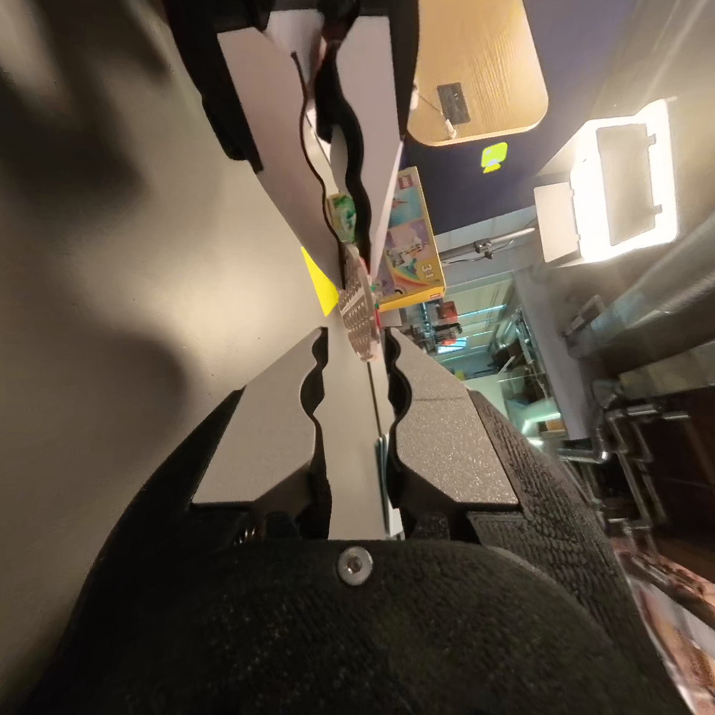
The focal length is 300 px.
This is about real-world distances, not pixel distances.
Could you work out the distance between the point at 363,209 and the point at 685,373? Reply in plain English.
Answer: ~377.9 cm
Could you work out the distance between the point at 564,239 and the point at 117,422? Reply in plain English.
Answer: ~90.5 cm
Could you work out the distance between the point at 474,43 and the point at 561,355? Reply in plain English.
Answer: ~513.9 cm
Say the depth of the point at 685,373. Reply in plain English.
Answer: Somewhere near 261.2 cm.
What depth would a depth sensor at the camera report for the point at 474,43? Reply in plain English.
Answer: 49.3 cm.
